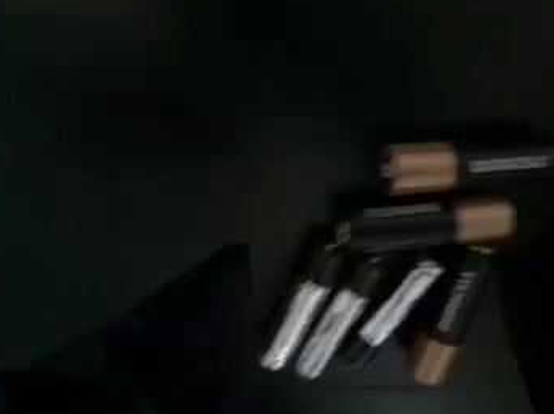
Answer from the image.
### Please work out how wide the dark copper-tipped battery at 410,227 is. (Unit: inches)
The dark copper-tipped battery at 410,227 is roughly 0.5 inches across.

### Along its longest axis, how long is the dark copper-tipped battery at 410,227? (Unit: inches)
The longest measurement of the dark copper-tipped battery at 410,227 is around 2.0 inches.

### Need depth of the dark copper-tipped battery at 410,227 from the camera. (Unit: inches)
The z-distance from the camera to the dark copper-tipped battery at 410,227 is 5.8 inches.

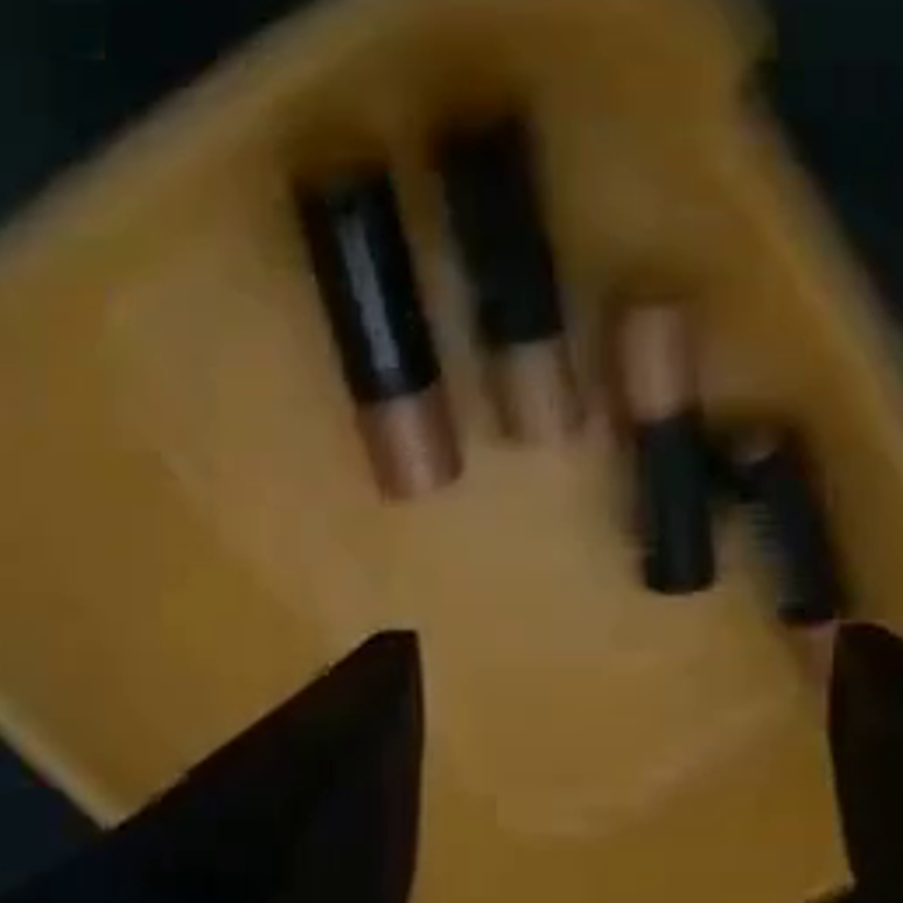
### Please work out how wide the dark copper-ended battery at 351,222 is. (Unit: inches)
The dark copper-ended battery at 351,222 is roughly 0.5 inches across.

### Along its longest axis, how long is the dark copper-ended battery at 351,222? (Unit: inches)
The longest measurement of the dark copper-ended battery at 351,222 is around 1.9 inches.

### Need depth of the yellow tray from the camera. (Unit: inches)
The z-distance from the camera to the yellow tray is 6.6 inches.

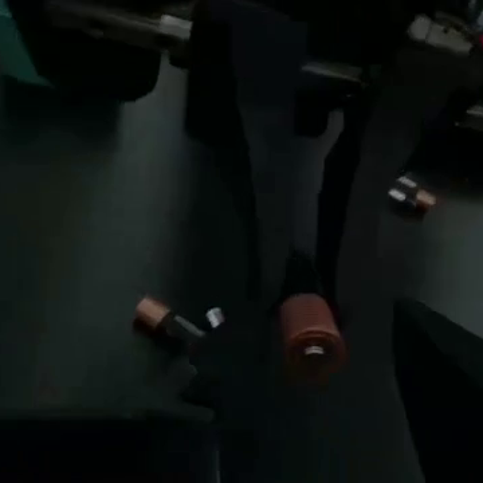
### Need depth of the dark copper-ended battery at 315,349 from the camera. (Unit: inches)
The z-distance from the camera to the dark copper-ended battery at 315,349 is 3.7 inches.

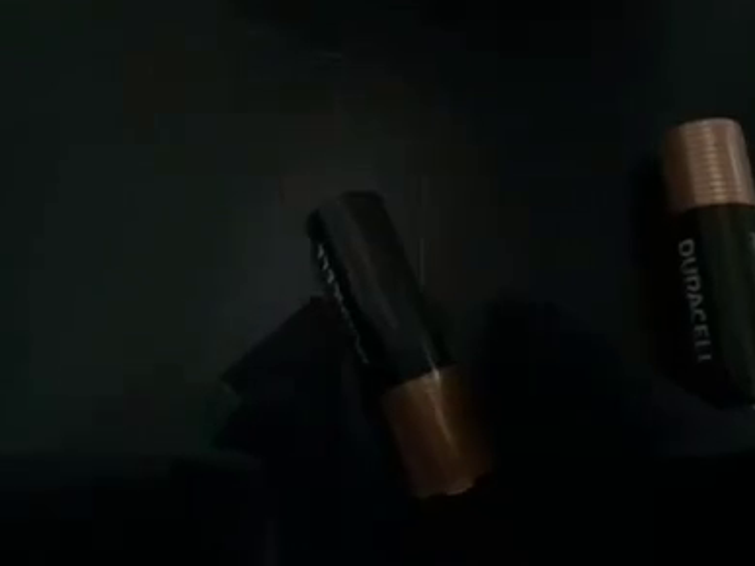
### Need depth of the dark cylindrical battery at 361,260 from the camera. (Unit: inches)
The z-distance from the camera to the dark cylindrical battery at 361,260 is 3.8 inches.

